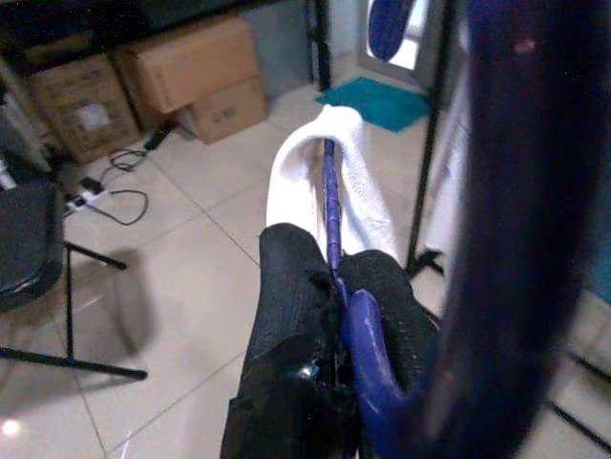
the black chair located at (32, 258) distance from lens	760 millimeters.
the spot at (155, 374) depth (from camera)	947 millimeters.
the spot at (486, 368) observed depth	52 millimeters.
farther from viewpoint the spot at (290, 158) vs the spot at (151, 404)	The spot at (151, 404).
